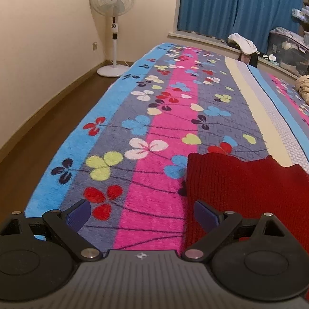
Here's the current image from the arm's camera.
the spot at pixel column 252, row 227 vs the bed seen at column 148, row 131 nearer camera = the spot at pixel column 252, row 227
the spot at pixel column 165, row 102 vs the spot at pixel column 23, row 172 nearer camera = the spot at pixel column 165, row 102
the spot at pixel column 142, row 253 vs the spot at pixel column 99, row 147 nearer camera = the spot at pixel column 142, row 253
